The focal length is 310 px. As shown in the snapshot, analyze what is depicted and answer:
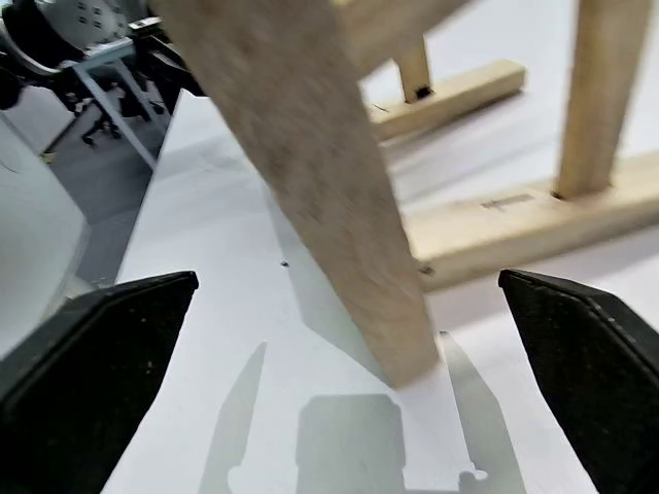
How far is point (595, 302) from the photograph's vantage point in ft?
0.220

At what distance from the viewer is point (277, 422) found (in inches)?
5.59

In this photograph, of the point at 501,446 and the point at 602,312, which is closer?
the point at 602,312

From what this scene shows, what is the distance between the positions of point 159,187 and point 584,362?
38.0 cm

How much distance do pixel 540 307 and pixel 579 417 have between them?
0.026 m

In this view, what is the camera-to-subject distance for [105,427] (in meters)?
0.065

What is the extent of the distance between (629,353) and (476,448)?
80 mm

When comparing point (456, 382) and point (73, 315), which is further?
point (456, 382)

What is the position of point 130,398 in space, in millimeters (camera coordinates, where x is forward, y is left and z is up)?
(71, 48, -31)

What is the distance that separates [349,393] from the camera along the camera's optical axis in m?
0.141

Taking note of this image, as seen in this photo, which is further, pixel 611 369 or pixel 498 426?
pixel 498 426

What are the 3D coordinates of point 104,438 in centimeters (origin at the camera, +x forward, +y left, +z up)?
(6.5, 4.9, -3.7)

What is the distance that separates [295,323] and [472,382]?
9.2cm

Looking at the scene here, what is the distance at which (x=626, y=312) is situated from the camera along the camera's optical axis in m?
0.064

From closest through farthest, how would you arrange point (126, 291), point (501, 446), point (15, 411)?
point (15, 411) → point (126, 291) → point (501, 446)

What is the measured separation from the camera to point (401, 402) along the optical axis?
13.3cm

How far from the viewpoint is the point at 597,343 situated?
2.46 inches

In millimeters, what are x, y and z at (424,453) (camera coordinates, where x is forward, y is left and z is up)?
(120, -32, -73)

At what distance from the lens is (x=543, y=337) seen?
81 millimetres

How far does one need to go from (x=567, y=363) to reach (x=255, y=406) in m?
0.129

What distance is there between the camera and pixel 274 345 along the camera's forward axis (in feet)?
0.550

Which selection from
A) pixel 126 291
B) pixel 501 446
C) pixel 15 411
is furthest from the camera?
pixel 501 446

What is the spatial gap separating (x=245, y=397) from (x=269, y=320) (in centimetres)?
4.2
